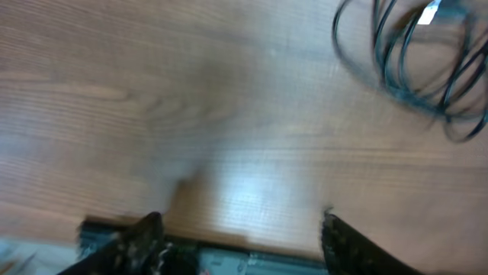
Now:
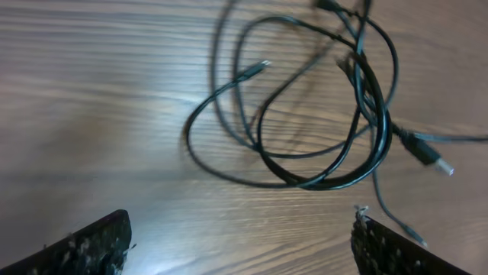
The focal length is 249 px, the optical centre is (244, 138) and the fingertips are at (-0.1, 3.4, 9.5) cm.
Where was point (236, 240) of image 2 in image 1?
[359, 127]
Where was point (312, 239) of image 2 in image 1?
[429, 152]
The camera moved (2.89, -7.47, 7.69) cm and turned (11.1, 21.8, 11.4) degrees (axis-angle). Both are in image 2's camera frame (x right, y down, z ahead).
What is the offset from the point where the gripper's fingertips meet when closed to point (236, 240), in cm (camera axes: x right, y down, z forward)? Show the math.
In image 1: (359, 127)
Lens distortion: small
Corrected for the turn = (359, 127) rotated by (-11.1, -21.8, -11.4) degrees = (258, 163)
Disparity in y = 163 - 240 = -77 px
Pixels from centre = 163 - 138 = 25 px
Depth = (focal length × move down - pixels from centre × move ahead) / disparity = (249 × (-7.47) - 25 × 7.69) / (-77) = (-1860.03 - 192.25) / (-77) = -2052.28 / (-77) = 26.7 cm
Right of the camera = (x - centre x) × depth / focal length = (236 - 244) × 26.7 / 249 = -0.9 cm
Down from the camera = (y - centre y) × depth / focal length = (240 - 138) × 26.7 / 249 = 10.9 cm
Offset = (right, down, depth) - fingertips = (-0.9, 10.9, 26.7) - (-0.1, 3.4, 9.5) = (-0.8, 7.5, 17.2) cm
Between the fingers? no
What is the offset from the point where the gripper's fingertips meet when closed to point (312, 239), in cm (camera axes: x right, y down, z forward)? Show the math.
In image 1: (429, 152)
Lens distortion: small
Corrected for the turn = (429, 152) rotated by (-11.1, -21.8, -11.4) degrees = (315, 172)
Disparity in y = 172 - 239 = -67 px
Pixels from centre = 172 - 138 = 34 px
Depth = (focal length × move down - pixels from centre × move ahead) / disparity = (249 × (-7.47) - 34 × 7.69) / (-67) = (-1860.03 - 261.46) / (-67) = -2121.49 / (-67) = 31.7 cm
Right of the camera = (x - centre x) × depth / focal length = (312 - 244) × 31.7 / 249 = 8.7 cm
Down from the camera = (y - centre y) × depth / focal length = (239 - 138) × 31.7 / 249 = 12.9 cm
Offset = (right, down, depth) - fingertips = (8.7, 12.9, 31.7) - (-0.1, 3.4, 9.5) = (8.8, 9.5, 22.2) cm
Between the fingers? no
